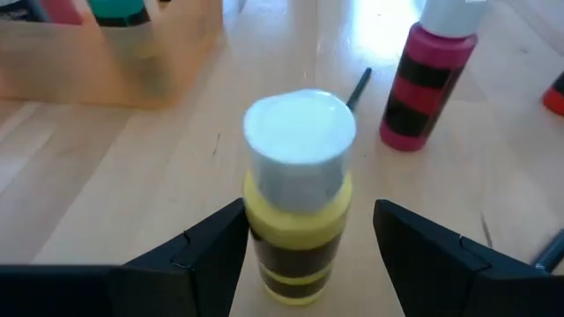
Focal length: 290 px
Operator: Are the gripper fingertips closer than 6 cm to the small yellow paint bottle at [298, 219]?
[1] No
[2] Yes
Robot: [2] Yes
